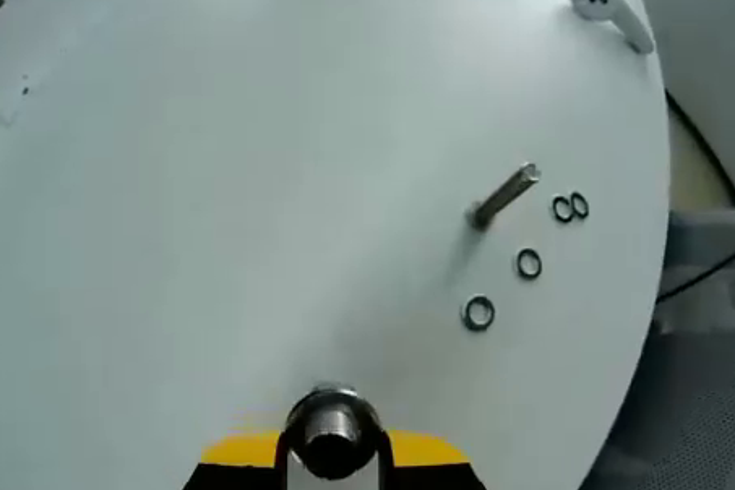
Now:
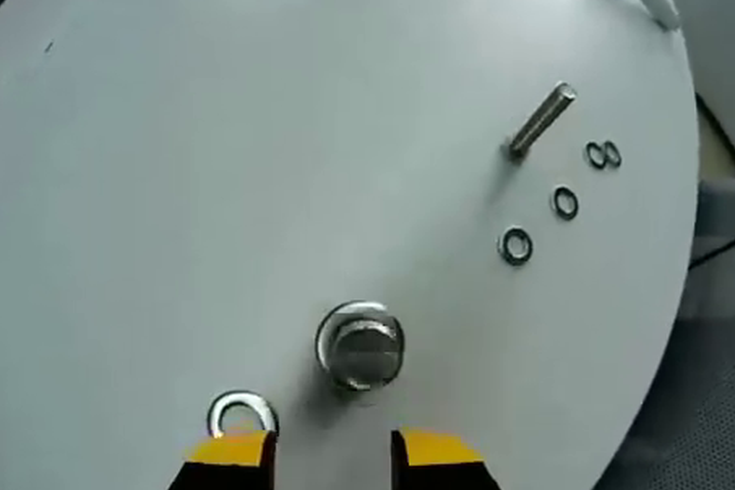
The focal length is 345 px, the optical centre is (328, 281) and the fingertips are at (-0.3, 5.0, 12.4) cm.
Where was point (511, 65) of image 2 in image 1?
[483, 112]
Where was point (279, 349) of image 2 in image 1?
[262, 387]
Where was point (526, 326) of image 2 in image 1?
[488, 384]
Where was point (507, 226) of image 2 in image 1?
[469, 295]
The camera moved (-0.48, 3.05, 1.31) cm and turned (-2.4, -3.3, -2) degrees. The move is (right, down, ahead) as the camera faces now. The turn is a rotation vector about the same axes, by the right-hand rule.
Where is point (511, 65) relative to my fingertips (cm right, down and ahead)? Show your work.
Same point in image 1: (483, 112)
Lens distortion: too large to triangulate
Depth ≈ 16.7 cm
Right of the camera ≈ 11.9 cm
Down from the camera ≈ -13.9 cm
From the fingertips = (right, down, depth) - fingertips = (11.9, -13.9, 16.7) - (-0.3, 5.0, 12.4) = (12.2, -18.9, 4.3) cm
Would the fingertips close on that exact spot? no
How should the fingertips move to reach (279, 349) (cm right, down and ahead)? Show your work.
Same point in image 1: (262, 387)
Lens distortion: too large to triangulate
Depth ≈ 15.7 cm
Right of the camera = (x - centre x) * depth / focal length = (279 - 328) * 15.7 / 345 = -2.2 cm
Down from the camera = (y - centre y) * depth / focal length = (349 - 281) * 15.7 / 345 = 3.1 cm
From the fingertips = (right, down, depth) - fingertips = (-2.2, 3.1, 15.7) - (-0.3, 5.0, 12.4) = (-1.9, -1.9, 3.3) cm
Would the fingertips close on that exact spot? no
